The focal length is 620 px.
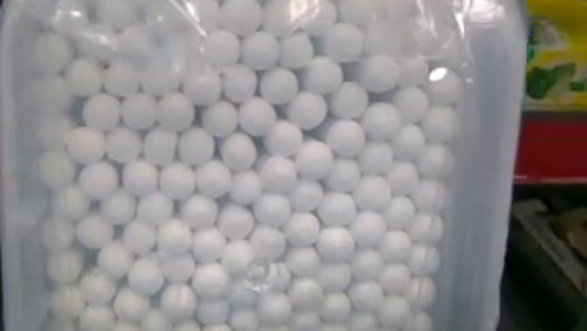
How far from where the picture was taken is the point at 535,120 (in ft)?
1.331

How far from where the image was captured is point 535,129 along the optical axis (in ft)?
1.334

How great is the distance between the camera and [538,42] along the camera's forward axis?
0.388m

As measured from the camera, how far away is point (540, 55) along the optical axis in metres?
0.387
